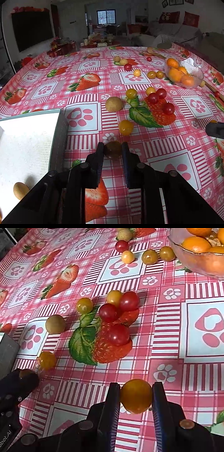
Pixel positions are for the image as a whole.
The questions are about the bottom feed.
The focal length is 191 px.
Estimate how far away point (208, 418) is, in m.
0.126
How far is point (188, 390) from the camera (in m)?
0.143
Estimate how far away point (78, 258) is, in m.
0.341
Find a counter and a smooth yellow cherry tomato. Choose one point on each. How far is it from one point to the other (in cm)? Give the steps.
Counter: at (223, 392), depth: about 13.1 cm
Smooth yellow cherry tomato: at (136, 396), depth: about 11.2 cm
Offset across the image: about 6.7 cm
Depth offset = 13.1 - 11.2 = 1.9 cm
Total distance = sqrt(offset across the image^2 + depth offset^2) = sqrt(6.7^2 + 1.9^2) = 7.0 cm
